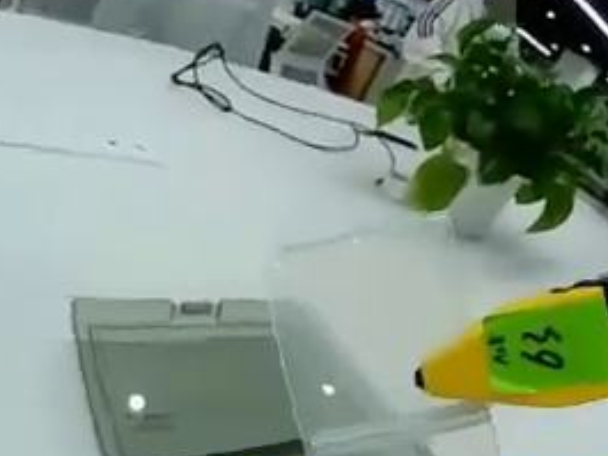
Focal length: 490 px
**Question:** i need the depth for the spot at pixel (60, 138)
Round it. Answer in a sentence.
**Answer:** That's 19 inches.

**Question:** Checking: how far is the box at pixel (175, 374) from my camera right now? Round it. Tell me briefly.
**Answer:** Approximately 10 inches.

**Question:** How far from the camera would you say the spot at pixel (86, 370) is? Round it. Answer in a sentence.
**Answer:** It's about 9 inches away.

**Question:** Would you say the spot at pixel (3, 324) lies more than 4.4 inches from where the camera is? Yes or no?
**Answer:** Yes.

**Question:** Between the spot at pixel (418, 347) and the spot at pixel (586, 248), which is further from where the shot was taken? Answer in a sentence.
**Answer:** The spot at pixel (586, 248) is farther.

